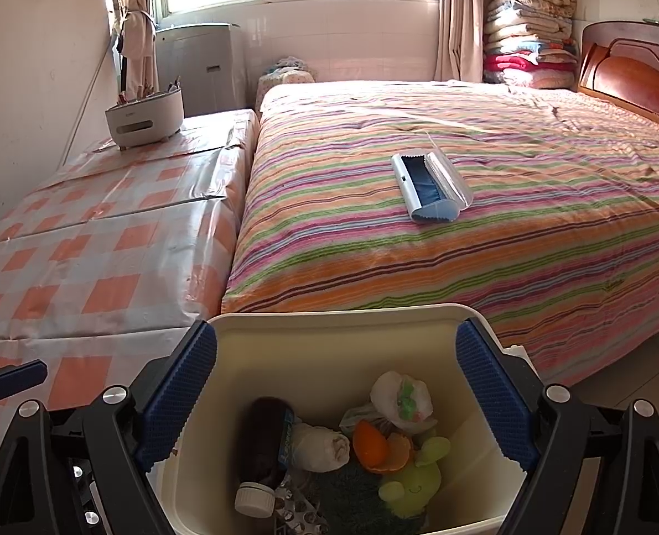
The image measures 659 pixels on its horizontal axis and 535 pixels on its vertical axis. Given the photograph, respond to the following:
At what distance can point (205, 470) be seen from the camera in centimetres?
19.4

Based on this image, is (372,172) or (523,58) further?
(523,58)

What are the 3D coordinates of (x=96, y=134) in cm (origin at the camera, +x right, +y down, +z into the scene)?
(-102.1, -55.0, 114.4)

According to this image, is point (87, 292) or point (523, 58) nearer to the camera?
point (87, 292)

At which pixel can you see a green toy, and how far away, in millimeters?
(414,481), 228 millimeters

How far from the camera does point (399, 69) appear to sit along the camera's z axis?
2414mm

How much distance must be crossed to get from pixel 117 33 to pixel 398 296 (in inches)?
71.61

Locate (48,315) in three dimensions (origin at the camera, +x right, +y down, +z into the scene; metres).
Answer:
(-0.287, 0.058, 0.259)

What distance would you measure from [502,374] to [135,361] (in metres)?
0.244

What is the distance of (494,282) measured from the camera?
327 millimetres

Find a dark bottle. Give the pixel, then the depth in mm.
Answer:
(267, 448), 255 mm

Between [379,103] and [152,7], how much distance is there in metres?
1.478

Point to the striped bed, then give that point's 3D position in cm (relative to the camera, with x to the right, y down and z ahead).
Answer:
(527, 226), at (22.4, -4.2, 33.7)

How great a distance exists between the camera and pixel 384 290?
308 millimetres

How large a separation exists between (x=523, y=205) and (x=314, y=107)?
700 mm

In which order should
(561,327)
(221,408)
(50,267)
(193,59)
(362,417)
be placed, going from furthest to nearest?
(193,59) > (561,327) > (50,267) > (362,417) > (221,408)

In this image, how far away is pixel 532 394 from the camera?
0.240 feet

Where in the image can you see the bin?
(333, 531)

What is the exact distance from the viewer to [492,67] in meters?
2.087

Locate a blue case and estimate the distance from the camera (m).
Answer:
(430,185), 0.405 m

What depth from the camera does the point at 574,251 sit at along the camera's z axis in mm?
340

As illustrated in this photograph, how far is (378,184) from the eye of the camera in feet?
1.404
